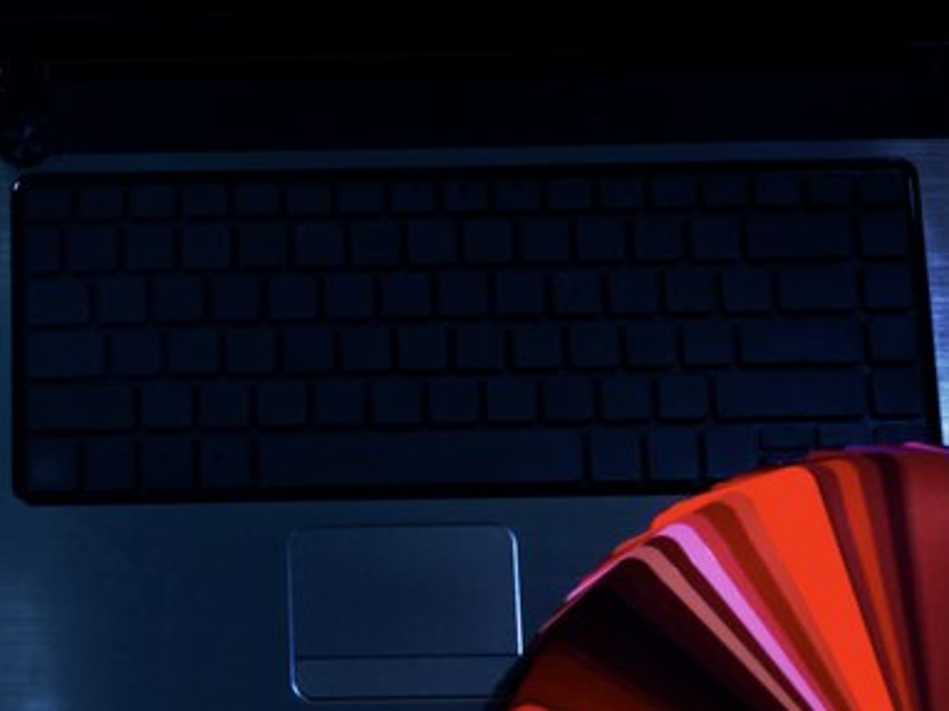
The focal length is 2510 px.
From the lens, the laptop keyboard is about eighty-eight centimetres away.
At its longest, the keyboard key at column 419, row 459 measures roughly eleven centimetres.
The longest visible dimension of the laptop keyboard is thirty-two centimetres.
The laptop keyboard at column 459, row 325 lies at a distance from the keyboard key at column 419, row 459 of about five centimetres.
